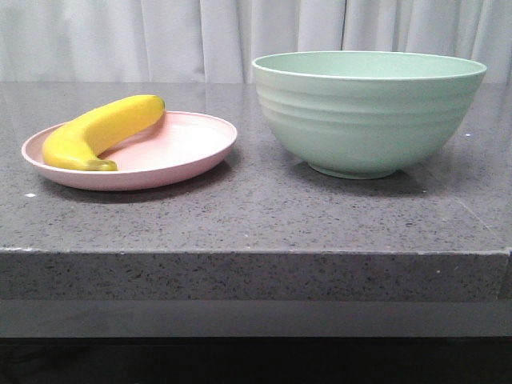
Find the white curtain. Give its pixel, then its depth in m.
(41, 40), 0.804 m
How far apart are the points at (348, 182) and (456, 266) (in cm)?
12.2
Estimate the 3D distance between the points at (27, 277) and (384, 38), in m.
0.790
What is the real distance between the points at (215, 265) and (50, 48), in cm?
76.4
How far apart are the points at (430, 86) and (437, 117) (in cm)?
2.8
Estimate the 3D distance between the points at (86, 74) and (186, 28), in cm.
24.0
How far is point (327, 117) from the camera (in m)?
0.290
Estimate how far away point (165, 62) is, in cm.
81.9
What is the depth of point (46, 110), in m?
0.859
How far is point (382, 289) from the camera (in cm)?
26.0
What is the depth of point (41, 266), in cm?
25.5
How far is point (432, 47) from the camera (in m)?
0.799
